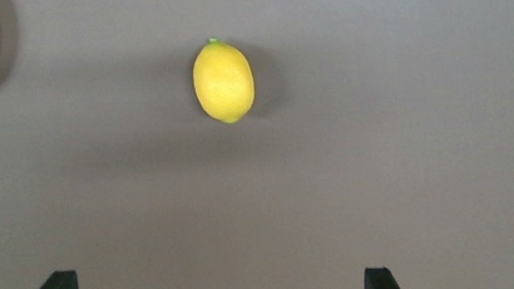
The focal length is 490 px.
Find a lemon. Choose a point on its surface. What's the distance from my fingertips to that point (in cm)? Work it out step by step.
Where the fingertips would meet: at (223, 275), depth ≈ 16.4 cm
Lemon: at (222, 81), depth ≈ 50.1 cm
Forward = object depth - fingertip depth = 50.1 - 16.4 = 33.7 cm
Right of the fingertips ≈ -2.3 cm
Down from the fingertips ≈ -7.8 cm
Straight-line distance = √(forward² + right² + down²) = √(33.7² + (-2.3)² + (-7.8)²) = 34.7 cm
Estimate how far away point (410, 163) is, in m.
0.564
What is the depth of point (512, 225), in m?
0.571
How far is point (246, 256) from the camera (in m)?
0.603
